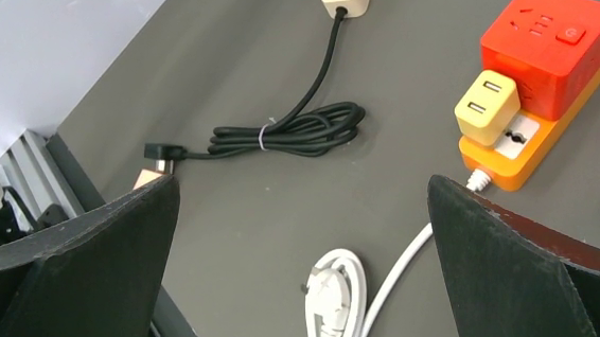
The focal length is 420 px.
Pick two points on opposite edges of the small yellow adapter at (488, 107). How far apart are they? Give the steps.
Physical size ≈ 3.8 cm
Opposite edges: (466, 92), (509, 122)
Size in the image = sqrt((509 - 466)^2 + (122 - 92)^2) = 52 px
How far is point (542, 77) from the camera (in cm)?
25.7
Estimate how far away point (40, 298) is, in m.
0.073
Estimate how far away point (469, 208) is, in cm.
11.2
